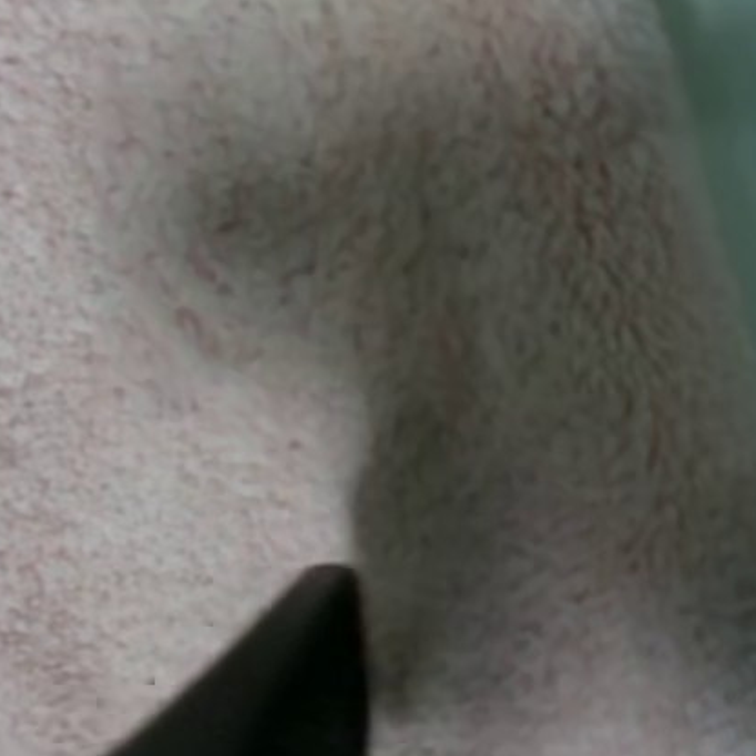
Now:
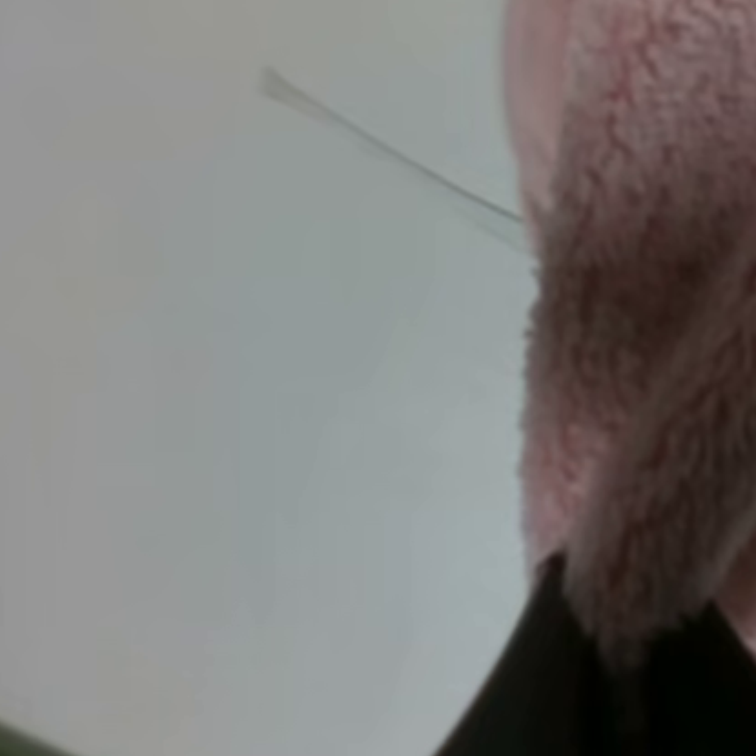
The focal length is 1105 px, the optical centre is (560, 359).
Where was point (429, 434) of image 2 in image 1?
out of view
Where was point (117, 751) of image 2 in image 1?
out of view
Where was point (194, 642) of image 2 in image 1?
out of view
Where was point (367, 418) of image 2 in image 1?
out of view
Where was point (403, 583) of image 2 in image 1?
out of view
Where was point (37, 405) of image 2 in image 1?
out of view
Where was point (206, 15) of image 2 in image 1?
out of view
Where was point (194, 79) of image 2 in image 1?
out of view
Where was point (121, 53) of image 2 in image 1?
out of view
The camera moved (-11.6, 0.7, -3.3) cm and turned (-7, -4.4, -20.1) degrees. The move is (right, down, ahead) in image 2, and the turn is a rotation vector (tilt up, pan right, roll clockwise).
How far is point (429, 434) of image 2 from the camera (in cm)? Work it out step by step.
Match in image 1: out of view, so can't triangulate
Estimated depth ≈ 23.4 cm
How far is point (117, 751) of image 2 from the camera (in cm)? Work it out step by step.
Match in image 1: out of view, so can't triangulate
Estimated depth ≈ 32.9 cm
